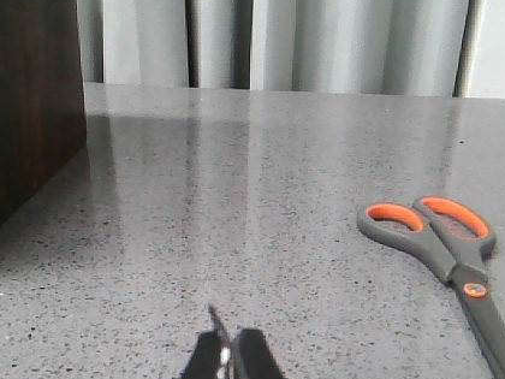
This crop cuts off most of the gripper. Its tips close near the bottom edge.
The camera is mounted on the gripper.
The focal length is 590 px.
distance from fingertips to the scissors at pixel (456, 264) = 23.6 cm
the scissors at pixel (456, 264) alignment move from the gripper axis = right 12.2 cm, down 6.9 cm
